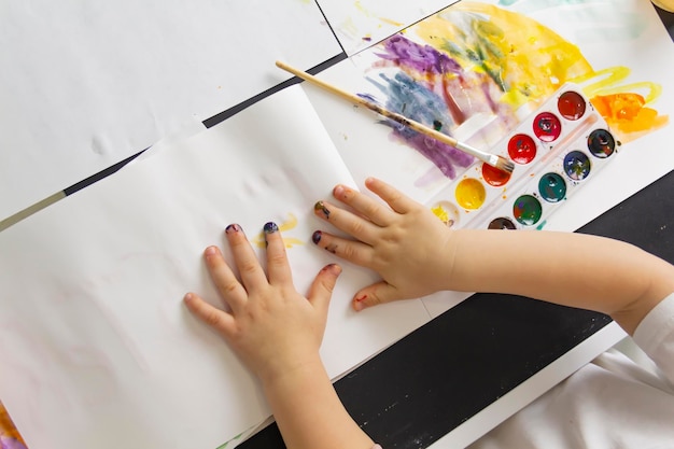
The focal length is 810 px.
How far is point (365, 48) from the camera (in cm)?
56.6
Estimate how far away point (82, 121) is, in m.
0.537
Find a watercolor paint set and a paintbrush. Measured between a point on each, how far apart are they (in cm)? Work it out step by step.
Watercolor paint set: at (536, 170), depth ≈ 55.9 cm
Paintbrush: at (405, 122), depth ≈ 55.4 cm
Difference in the image plane ≈ 9.7 cm
Depth difference = 55.9 - 55.4 = 0.5 cm
Distance = sqrt(difference in the image plane^2 + depth difference^2) = sqrt(9.7^2 + 0.5^2) = 9.7 cm
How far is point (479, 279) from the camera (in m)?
0.529
